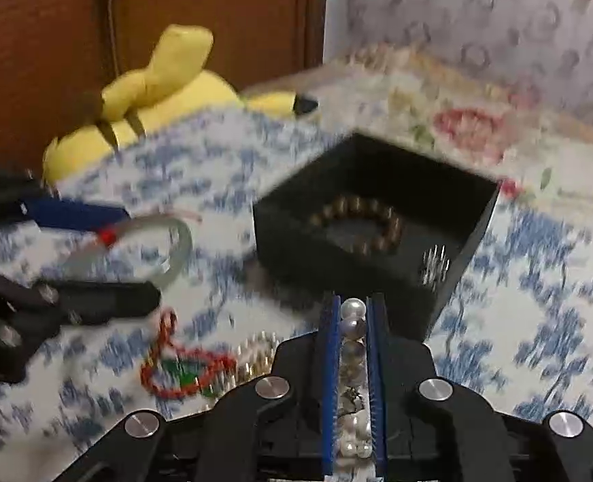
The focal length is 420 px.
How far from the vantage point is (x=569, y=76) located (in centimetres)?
159.6

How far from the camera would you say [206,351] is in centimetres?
25.0

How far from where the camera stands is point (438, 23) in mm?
1868

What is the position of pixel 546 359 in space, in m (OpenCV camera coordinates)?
(0.157, 0.081, 0.228)

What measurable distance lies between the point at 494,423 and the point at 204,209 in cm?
31.5

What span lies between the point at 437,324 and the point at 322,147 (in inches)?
9.30

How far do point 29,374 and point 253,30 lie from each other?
46.35 inches

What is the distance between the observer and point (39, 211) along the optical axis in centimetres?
19.6

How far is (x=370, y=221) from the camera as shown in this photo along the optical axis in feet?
1.09

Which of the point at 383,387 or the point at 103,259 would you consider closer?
the point at 383,387

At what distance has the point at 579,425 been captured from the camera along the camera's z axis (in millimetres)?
60

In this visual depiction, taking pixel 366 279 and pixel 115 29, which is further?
pixel 115 29

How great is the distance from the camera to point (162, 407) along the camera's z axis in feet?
0.72

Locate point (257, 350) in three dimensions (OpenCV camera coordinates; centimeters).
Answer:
(-2.5, 6.6, 24.9)

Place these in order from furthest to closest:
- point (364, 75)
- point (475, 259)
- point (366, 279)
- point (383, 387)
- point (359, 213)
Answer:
point (364, 75) > point (359, 213) > point (475, 259) > point (366, 279) > point (383, 387)

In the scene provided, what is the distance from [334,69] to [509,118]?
59.1cm

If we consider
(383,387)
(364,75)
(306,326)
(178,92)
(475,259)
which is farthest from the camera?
(364,75)

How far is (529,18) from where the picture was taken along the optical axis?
5.141 feet

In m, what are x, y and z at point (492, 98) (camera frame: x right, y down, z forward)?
(0.651, -0.473, 1.236)

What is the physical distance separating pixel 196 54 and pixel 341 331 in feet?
2.35

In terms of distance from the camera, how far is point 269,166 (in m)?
0.40

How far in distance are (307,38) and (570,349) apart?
4.661ft

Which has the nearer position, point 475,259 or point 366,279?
point 366,279
